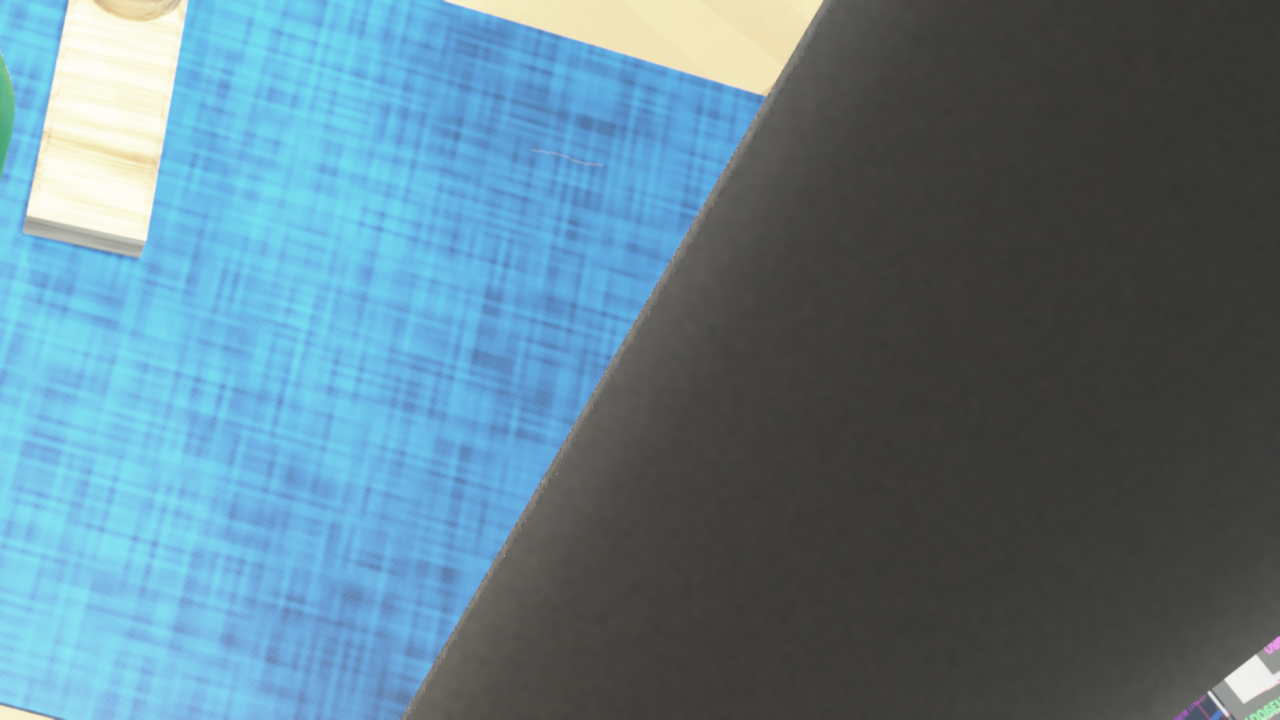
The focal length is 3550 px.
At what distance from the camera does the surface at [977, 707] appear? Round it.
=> That's 30 cm.
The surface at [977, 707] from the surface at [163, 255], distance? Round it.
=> Somewhere around 62 cm.
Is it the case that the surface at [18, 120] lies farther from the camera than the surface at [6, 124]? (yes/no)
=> yes
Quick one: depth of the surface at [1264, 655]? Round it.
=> The camera is 90 cm from the surface at [1264, 655].
